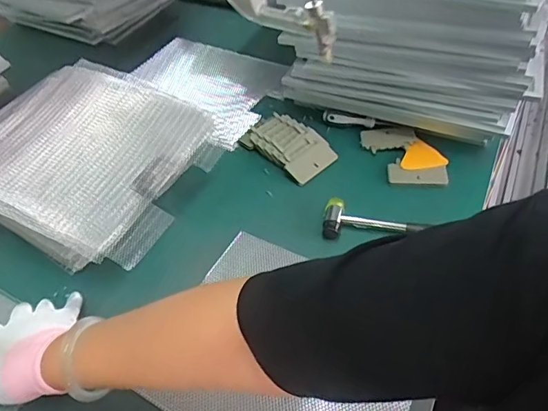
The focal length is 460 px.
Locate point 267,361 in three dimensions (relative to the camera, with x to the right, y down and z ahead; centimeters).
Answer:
(-0.5, 11.2, 32.9)

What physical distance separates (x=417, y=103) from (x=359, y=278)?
0.464m

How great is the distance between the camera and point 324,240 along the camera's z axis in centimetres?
65.3

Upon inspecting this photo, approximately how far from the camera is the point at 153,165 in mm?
617

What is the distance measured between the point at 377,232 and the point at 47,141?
1.595ft

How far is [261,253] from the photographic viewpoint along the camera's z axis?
0.630 m

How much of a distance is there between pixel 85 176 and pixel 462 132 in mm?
545

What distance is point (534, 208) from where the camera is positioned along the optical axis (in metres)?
0.235

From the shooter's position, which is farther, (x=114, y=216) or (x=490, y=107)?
(x=490, y=107)

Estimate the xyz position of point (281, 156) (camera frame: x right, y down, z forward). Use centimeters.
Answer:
(1.3, -7.7, 72.8)

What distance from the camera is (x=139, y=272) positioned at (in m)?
0.648

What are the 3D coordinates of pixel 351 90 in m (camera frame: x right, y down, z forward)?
(0.123, -0.183, 0.728)

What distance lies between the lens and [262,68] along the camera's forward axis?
918mm

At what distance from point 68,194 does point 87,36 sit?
580mm

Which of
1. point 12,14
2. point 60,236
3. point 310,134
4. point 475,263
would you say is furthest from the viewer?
point 12,14

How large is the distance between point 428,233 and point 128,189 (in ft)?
1.361

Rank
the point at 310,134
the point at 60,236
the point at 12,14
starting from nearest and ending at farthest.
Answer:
the point at 60,236 < the point at 310,134 < the point at 12,14

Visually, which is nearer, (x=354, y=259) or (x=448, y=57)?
(x=354, y=259)

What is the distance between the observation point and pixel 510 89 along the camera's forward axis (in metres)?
0.626

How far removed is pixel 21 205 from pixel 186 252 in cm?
22.4

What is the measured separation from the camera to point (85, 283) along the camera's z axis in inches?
24.37

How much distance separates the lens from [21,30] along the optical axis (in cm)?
112.6
